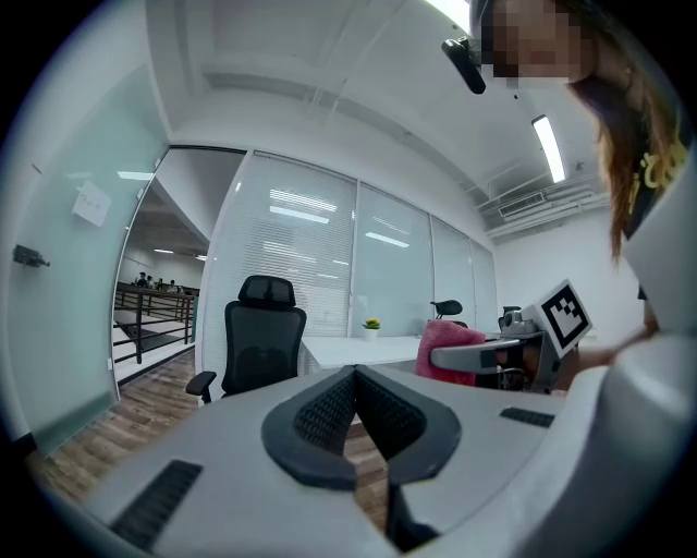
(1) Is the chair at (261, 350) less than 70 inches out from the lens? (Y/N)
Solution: Y
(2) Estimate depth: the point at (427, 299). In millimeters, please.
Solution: About 1753 millimeters
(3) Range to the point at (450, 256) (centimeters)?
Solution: About 208.3 centimeters
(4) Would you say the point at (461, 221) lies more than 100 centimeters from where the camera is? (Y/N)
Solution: Y
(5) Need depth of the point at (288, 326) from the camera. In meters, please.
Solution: About 1.023 meters
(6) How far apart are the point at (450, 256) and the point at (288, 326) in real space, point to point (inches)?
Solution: About 86.2 inches
